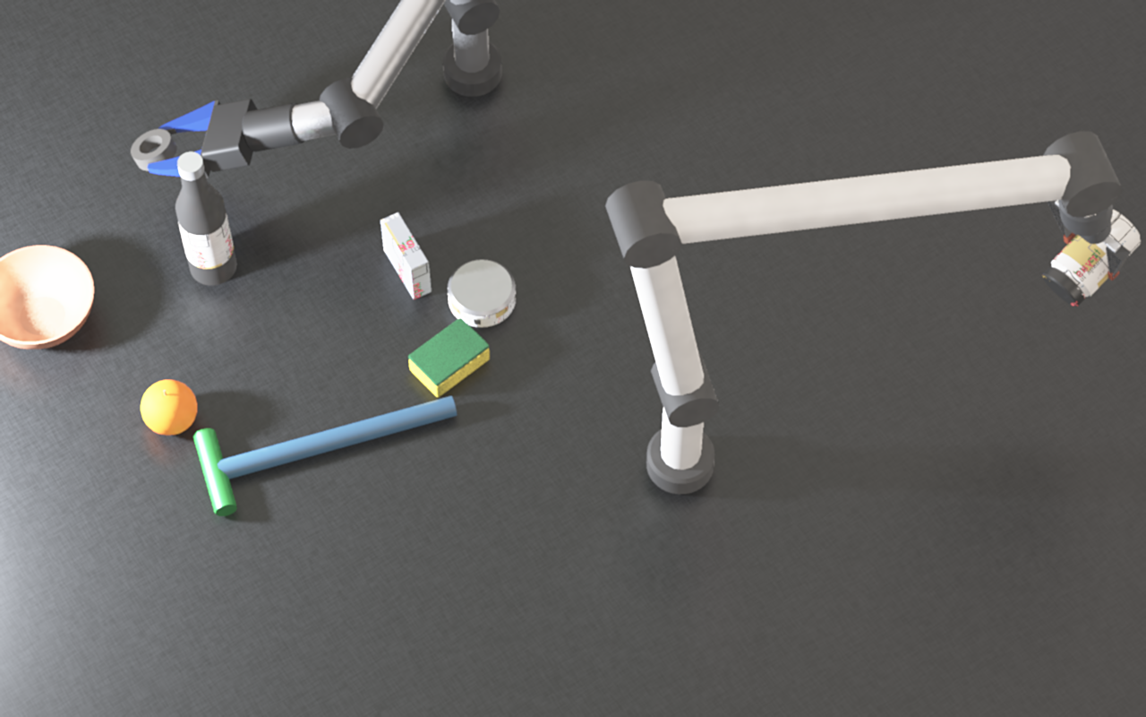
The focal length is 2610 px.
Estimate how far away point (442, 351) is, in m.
3.248
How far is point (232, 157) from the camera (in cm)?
325.8
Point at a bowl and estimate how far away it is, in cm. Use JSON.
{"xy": [43, 297], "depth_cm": 332.6}
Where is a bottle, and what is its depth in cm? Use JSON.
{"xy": [203, 224], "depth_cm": 322.0}
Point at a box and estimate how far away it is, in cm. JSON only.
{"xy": [406, 255], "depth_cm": 327.6}
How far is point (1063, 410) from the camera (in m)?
3.242
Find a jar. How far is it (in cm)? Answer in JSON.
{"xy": [1087, 263], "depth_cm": 301.7}
